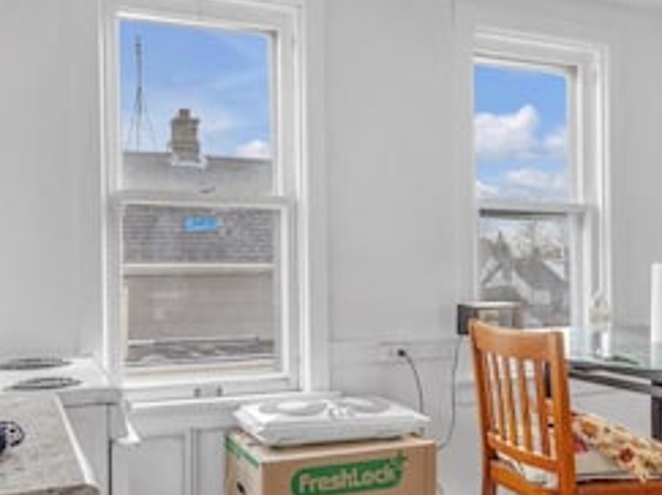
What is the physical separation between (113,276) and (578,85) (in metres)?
2.15

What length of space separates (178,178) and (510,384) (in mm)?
1331

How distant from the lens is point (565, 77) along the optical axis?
11.5ft

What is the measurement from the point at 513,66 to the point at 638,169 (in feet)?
2.40

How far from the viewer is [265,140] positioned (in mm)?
2888

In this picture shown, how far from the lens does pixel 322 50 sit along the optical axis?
2.87 meters

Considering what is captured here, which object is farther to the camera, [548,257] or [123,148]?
[548,257]

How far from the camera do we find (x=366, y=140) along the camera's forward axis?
2.95 metres

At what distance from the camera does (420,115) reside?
9.98 ft

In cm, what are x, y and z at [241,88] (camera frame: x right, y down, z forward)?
(-32, -56, 286)

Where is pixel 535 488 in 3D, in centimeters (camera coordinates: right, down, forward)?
(55, 65, 210)

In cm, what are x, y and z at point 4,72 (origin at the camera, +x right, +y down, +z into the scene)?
(-101, -54, 246)

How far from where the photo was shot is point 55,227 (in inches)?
97.8

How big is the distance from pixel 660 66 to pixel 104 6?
7.88 ft

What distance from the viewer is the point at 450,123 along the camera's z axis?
309cm

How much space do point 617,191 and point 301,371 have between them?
1.62 metres

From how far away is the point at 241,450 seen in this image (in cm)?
239

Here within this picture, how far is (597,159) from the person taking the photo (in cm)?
346

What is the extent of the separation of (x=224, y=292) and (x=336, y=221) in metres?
0.48

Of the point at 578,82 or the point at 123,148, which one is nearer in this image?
the point at 123,148

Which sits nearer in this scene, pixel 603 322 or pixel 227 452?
pixel 227 452
